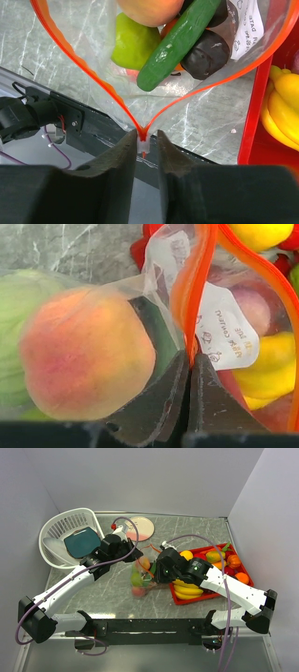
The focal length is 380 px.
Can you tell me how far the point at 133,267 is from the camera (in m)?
0.405

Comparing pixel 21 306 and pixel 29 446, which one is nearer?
pixel 29 446

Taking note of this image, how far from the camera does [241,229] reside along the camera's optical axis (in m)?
0.370

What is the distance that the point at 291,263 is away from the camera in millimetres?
505

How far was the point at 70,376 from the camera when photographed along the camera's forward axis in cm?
23.2

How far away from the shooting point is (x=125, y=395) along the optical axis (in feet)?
0.734

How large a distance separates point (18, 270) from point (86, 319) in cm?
11.2

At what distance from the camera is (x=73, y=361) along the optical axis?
233mm

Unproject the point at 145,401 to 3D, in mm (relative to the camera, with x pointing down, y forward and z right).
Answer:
(16, 95, -1)

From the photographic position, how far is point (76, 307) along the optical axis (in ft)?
0.800

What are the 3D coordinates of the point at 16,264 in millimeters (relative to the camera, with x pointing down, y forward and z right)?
(-64, 350, -116)

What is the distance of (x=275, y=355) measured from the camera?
39.0 centimetres

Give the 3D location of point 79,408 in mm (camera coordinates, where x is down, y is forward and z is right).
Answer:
(42, 228, -39)

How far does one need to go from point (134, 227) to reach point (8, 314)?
0.614 feet

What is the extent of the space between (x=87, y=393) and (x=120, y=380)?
0.021m

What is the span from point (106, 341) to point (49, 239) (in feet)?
0.577

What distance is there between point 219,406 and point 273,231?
32.9 cm

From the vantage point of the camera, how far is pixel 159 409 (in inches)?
3.52
